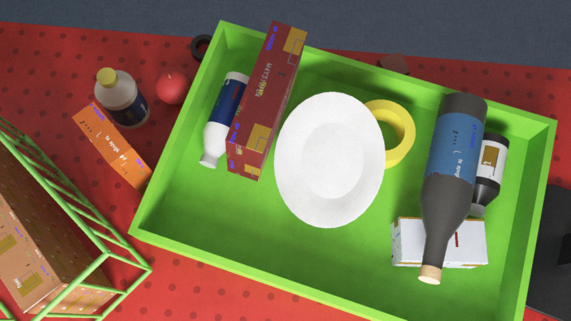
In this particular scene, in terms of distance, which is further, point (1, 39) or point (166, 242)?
point (1, 39)

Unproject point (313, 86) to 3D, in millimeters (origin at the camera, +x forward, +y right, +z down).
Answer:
(926, 53, -138)

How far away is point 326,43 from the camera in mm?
1945

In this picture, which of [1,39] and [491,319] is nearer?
[491,319]

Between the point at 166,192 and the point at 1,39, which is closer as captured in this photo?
the point at 166,192

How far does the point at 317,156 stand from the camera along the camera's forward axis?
0.83m

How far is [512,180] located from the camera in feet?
2.87

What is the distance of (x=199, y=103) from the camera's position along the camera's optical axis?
877 millimetres

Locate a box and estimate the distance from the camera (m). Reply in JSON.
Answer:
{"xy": [264, 100], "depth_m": 0.732}

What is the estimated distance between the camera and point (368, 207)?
0.85 m

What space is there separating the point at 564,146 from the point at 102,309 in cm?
84.3

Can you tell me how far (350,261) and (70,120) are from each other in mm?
557

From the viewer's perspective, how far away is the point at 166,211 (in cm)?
85.0

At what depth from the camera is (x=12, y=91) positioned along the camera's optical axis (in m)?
0.92

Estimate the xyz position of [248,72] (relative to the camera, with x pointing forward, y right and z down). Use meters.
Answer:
(0.933, -0.068, -0.164)

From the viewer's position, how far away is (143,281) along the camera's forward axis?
816mm

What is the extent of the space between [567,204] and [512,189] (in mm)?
92

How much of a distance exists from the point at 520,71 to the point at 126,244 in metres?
0.78

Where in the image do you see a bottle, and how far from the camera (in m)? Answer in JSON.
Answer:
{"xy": [450, 176], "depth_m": 0.732}
